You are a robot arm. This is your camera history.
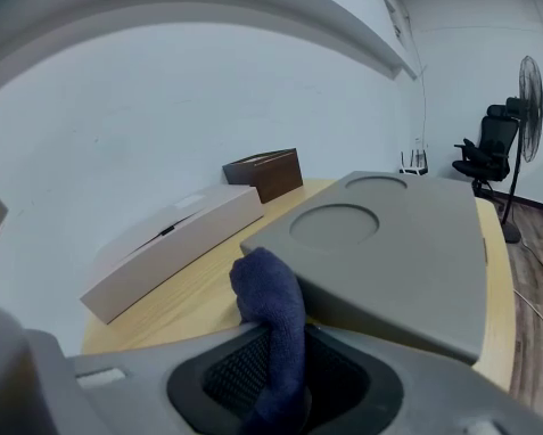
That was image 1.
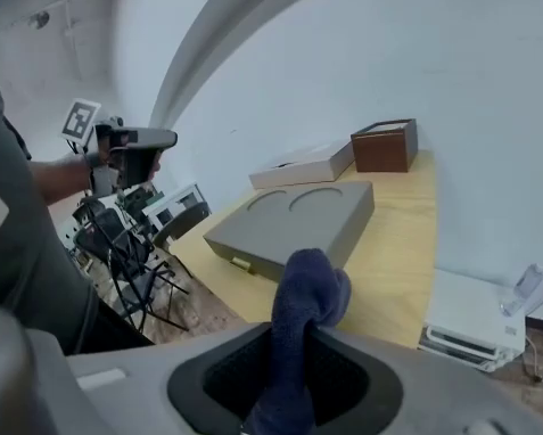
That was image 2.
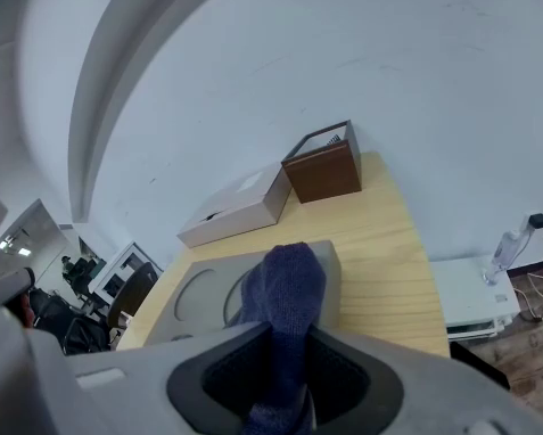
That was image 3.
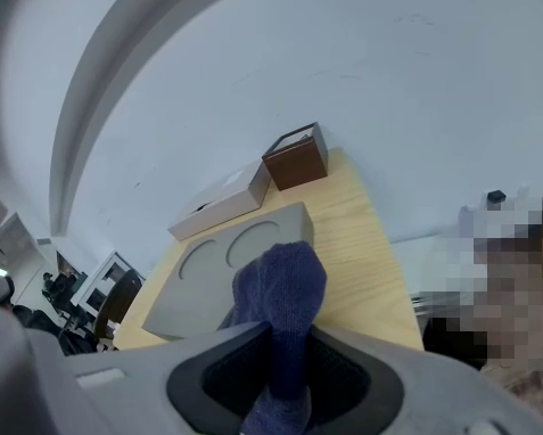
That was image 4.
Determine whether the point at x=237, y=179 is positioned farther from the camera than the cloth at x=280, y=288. Yes
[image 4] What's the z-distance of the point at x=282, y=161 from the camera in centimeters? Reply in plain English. Looks like 38.8 cm.
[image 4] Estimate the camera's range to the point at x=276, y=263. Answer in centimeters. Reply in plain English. About 10.6 cm.
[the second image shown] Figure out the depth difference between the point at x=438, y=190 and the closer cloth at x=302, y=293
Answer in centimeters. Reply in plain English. 31.1 cm farther.
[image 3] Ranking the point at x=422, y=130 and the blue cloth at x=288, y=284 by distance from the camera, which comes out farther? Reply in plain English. The point at x=422, y=130 is the more distant one.
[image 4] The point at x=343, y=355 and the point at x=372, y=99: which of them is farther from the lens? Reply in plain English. The point at x=372, y=99, by depth.
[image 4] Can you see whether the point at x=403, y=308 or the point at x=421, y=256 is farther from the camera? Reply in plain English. The point at x=421, y=256, by depth.
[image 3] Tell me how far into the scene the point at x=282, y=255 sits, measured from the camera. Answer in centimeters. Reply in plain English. It's roughly 10.8 cm from the lens.
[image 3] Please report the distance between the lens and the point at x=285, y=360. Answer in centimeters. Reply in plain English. 7.9 cm.
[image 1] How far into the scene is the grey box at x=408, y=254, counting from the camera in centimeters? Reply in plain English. Its depth is about 9.1 cm.
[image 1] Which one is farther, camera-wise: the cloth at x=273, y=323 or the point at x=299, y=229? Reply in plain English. The point at x=299, y=229 is more distant.
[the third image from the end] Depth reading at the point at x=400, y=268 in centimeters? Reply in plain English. Around 14.7 cm.
